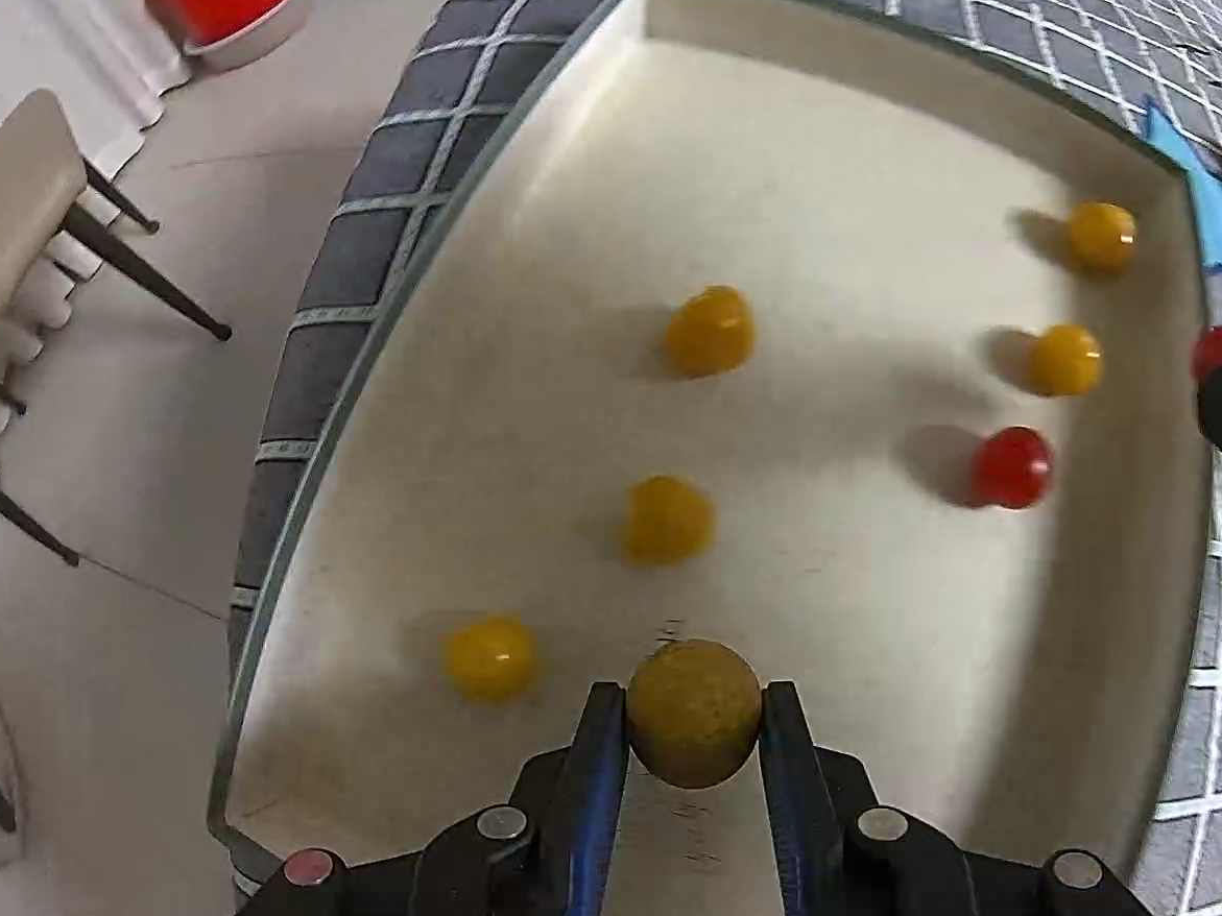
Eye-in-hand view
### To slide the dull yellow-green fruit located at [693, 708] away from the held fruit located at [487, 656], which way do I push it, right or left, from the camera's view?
Right.

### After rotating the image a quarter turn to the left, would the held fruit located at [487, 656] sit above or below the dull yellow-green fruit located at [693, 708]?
Below.

